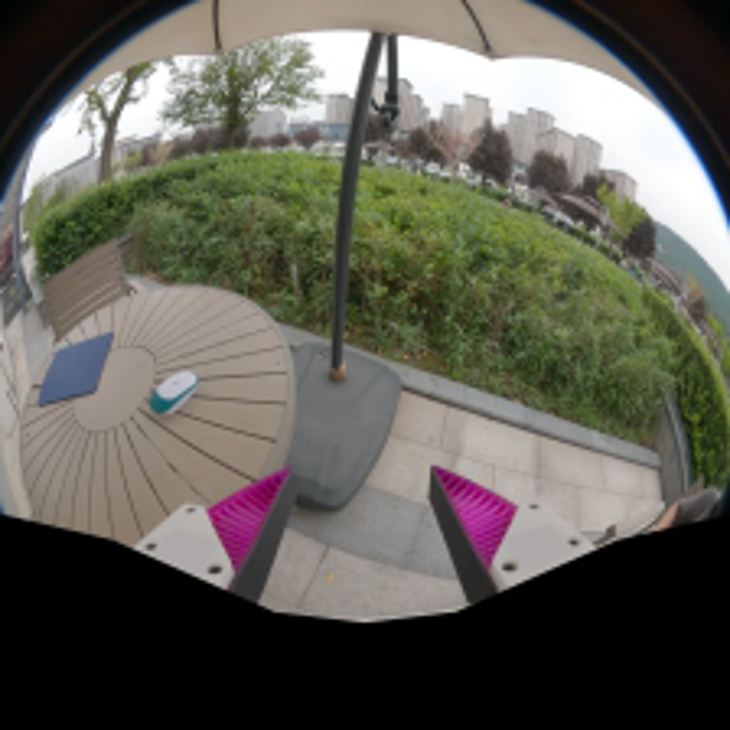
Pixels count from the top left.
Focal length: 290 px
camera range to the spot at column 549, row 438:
1525 mm
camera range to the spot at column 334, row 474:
1010 mm
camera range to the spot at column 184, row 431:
366 mm
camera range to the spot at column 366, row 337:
1749 mm
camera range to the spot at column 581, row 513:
1123 mm
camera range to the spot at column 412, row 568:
885 mm
